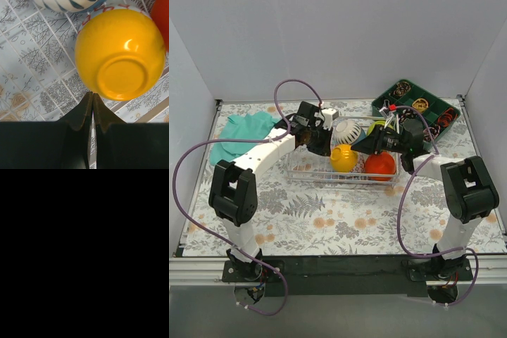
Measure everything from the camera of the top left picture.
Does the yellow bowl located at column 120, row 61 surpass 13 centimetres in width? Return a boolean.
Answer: false
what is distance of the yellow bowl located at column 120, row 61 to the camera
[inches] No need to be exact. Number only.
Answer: 6
